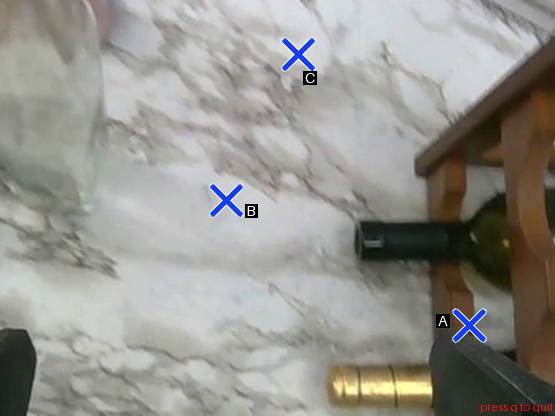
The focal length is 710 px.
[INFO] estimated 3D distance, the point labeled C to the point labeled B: 4.9 in
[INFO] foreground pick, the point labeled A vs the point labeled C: The point labeled A
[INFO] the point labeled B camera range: 19.4 in
